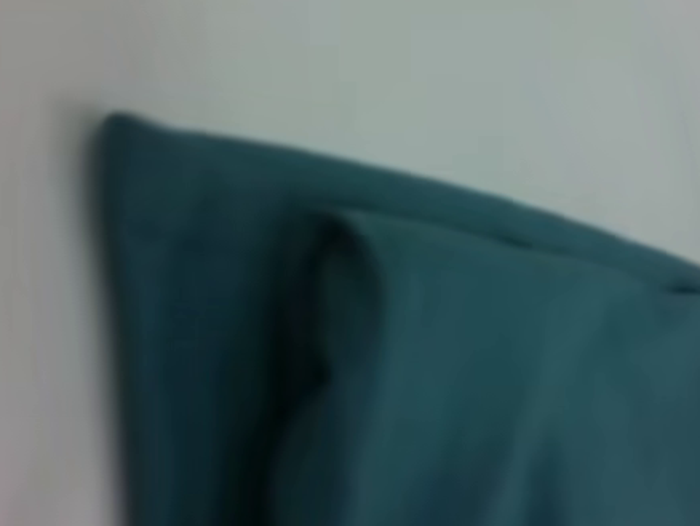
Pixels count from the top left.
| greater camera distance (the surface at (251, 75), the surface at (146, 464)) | the surface at (251, 75) |
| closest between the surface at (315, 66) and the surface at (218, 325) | the surface at (218, 325) |
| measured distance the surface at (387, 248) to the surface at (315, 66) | 5.0 cm |
